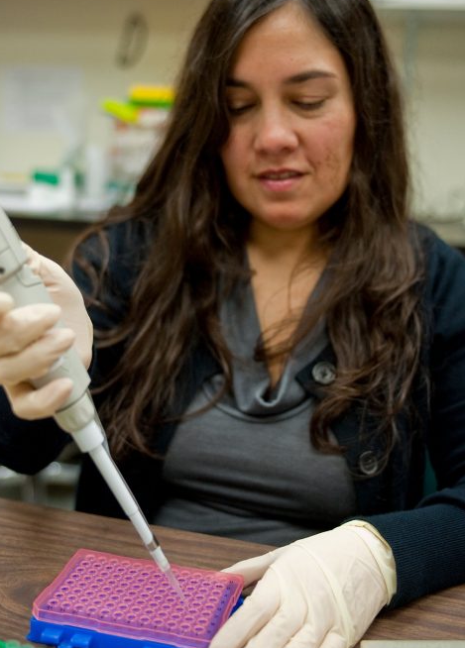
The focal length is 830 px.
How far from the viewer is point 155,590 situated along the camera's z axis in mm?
699

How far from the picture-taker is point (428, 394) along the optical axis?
1.11m

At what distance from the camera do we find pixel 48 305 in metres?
0.61

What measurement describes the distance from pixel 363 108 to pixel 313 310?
0.29 meters

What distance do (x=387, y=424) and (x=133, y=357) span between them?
1.13 feet

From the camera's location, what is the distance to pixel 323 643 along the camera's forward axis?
66 cm

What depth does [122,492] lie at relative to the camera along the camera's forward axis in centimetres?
67

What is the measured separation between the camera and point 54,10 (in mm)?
2726

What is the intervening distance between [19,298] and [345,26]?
69 centimetres

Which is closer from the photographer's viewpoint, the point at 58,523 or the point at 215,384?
the point at 58,523

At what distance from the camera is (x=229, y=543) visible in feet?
2.69

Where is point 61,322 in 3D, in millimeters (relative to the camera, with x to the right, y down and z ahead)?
(-130, -1, 627)

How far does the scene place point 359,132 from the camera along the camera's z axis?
3.83ft

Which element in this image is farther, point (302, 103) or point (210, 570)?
point (302, 103)

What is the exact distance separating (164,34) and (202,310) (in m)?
1.75

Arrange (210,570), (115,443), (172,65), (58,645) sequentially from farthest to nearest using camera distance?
(172,65) > (115,443) > (210,570) > (58,645)

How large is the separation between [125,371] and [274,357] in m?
0.20

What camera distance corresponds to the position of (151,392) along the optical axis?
1083 millimetres

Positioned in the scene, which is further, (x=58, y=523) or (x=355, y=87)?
(x=355, y=87)

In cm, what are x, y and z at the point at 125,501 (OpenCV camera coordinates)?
(-9, 15, 68)

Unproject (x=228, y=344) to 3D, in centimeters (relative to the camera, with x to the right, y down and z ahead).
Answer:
(-1, 3, 113)

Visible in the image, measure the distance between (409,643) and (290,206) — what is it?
64cm

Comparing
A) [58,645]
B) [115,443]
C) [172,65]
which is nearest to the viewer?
[58,645]
